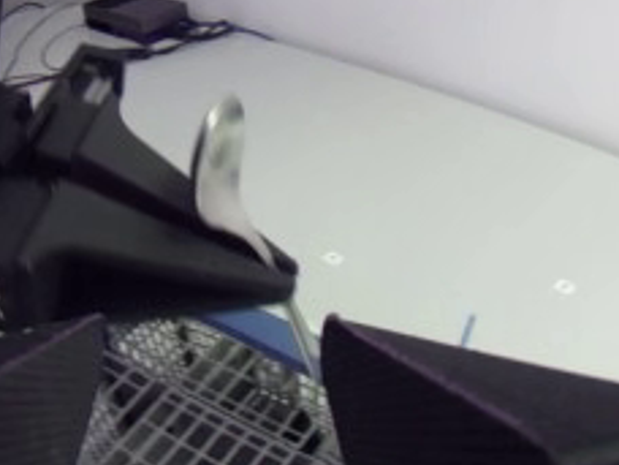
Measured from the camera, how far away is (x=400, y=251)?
0.627 m

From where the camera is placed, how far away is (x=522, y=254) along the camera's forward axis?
61.0 centimetres

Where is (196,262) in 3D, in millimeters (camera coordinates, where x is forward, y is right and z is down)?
(170, -31, 9)

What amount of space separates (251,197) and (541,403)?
65.7 centimetres

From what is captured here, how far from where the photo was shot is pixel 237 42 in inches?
43.14

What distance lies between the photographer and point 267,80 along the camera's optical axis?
0.956 metres

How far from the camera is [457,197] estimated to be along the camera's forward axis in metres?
0.690

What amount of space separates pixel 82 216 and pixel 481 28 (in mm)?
756

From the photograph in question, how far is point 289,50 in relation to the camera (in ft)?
3.436

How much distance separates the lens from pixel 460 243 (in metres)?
0.629

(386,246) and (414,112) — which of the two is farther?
(414,112)

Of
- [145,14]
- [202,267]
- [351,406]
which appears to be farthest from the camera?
[145,14]

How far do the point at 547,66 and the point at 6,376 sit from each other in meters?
0.808

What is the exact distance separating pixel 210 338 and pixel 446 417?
0.333 meters

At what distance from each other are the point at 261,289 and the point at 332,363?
67 mm

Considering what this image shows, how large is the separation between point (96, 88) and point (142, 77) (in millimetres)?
841

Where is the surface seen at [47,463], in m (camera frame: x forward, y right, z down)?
(0.087, -0.040, 0.038)

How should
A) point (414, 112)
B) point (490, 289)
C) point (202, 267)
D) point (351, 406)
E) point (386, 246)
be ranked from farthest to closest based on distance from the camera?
point (414, 112), point (386, 246), point (490, 289), point (202, 267), point (351, 406)

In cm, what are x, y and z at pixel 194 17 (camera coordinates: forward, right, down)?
(123.1, -23.8, -45.2)

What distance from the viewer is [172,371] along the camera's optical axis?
37.9 centimetres

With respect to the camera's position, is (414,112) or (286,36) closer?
(414,112)

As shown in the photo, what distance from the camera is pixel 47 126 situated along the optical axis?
184 mm

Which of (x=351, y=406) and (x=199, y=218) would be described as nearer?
(x=351, y=406)
